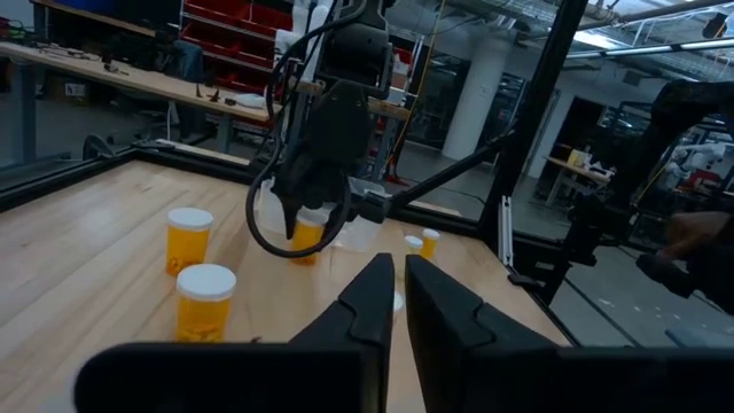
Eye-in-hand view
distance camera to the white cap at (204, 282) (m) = 0.29
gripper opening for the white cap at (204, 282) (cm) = 4
